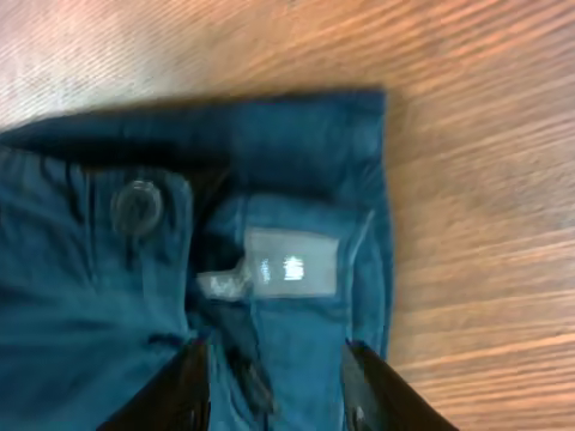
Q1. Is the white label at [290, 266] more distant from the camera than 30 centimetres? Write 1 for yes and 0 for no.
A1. 0

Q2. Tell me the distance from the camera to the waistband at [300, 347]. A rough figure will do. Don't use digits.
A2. eighteen centimetres

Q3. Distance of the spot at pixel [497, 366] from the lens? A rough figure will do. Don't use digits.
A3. eighteen centimetres

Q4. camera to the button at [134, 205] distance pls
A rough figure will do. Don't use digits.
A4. eighteen centimetres

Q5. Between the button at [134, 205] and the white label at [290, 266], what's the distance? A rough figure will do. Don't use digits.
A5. eight centimetres

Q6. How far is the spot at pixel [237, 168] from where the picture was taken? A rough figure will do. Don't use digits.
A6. seventeen centimetres

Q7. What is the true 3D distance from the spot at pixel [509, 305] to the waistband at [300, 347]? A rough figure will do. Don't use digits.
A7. nine centimetres

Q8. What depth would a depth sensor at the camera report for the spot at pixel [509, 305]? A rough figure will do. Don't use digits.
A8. seventeen centimetres

